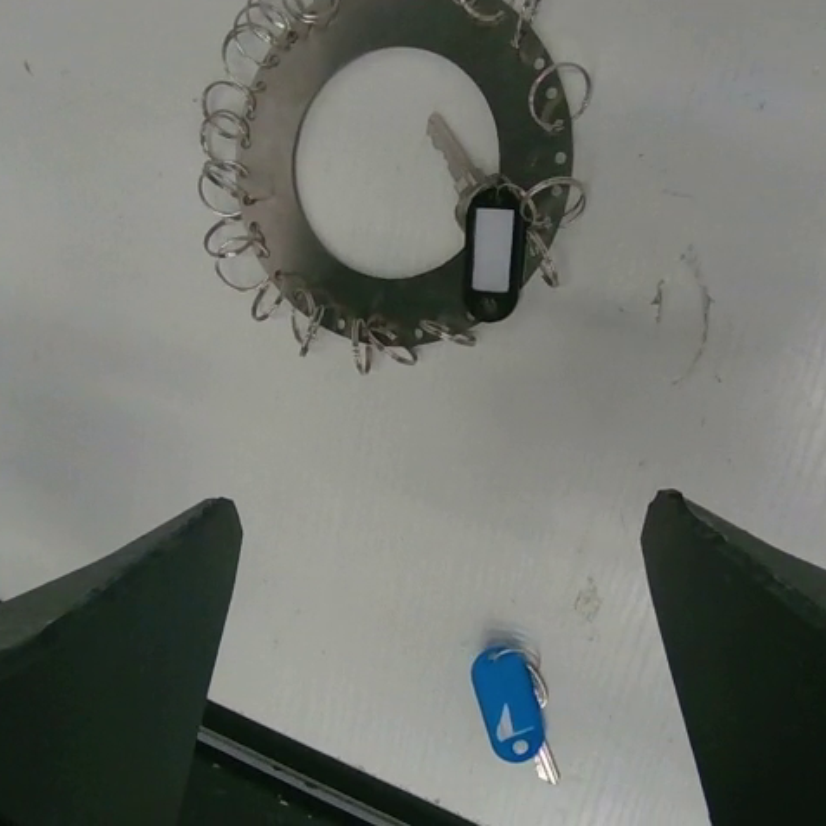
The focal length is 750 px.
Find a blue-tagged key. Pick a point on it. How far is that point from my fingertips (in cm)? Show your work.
Where the fingertips would meet: pixel (439, 506), depth ≈ 14.9 cm
Blue-tagged key: pixel (503, 671), depth ≈ 29.8 cm
Ahead = object depth - fingertip depth = 29.8 - 14.9 = 14.9 cm
Right of the fingertips ≈ 2.4 cm
Down from the fingertips ≈ 8.4 cm
Total distance = sqrt(ahead^2 + right^2 + down^2) = sqrt(14.9^2 + 2.4^2 + 8.4^2) = 17.3 cm
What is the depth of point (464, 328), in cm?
29.0
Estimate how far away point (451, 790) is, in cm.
32.5
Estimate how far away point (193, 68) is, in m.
0.31
